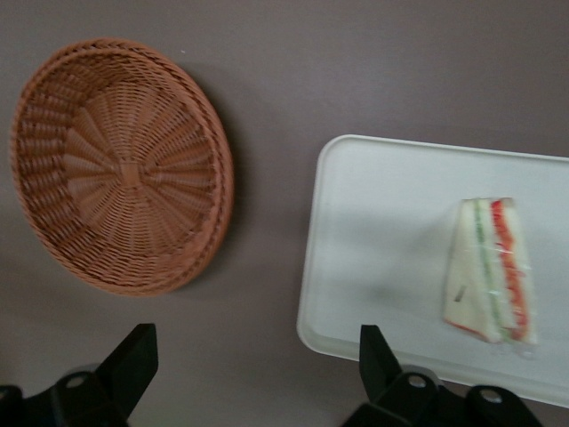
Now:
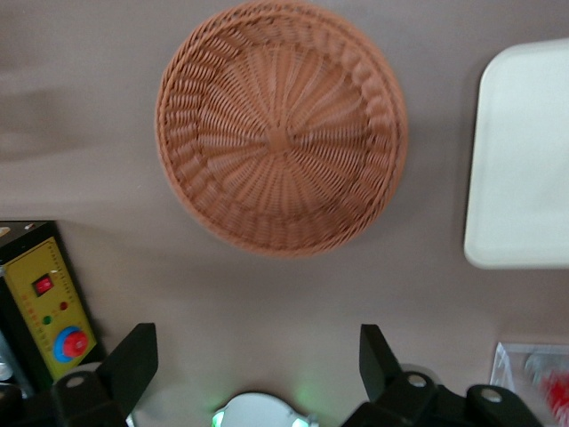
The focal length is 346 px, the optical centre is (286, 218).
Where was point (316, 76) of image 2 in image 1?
[172, 122]
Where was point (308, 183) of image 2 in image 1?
[154, 223]
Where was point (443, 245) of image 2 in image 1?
[279, 319]
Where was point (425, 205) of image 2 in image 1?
[264, 271]
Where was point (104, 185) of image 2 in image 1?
out of view
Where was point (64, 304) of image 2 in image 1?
out of view
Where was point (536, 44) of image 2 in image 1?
[368, 138]
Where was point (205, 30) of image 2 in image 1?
[67, 54]
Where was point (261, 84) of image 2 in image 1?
[125, 117]
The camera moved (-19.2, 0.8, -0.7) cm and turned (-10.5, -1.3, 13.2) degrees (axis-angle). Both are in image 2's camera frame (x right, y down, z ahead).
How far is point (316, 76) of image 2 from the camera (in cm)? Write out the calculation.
In image 1: (172, 122)
Lens distortion: small
Corrected for the turn = (172, 122) rotated by (10.5, 1.3, -13.2) degrees = (146, 81)
Disparity in x = 146 − 316 = -170 px
Pixels from centre = 146 − 286 = -140 px
Depth = (focal length × move right − pixels from centre × move ahead) / disparity = (346 × (-19.2) − (-140) × (-0.7)) / (-170) = (-6643.2 − 98) / (-170) = -6741.2 / (-170) = 39.7 cm
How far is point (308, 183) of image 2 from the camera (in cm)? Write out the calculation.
In image 1: (154, 223)
Lens distortion: small
Corrected for the turn = (154, 223) rotated by (10.5, 1.3, -13.2) degrees = (159, 189)
Disparity in x = 159 − 308 = -149 px
Pixels from centre = 159 − 286 = -127 px
Depth = (focal length × move right − pixels from centre × move ahead) / disparity = (346 × (-19.2) − (-127) × (-0.7)) / (-149) = (-6643.2 − 88.9) / (-149) = -6732.1 / (-149) = 45.2 cm
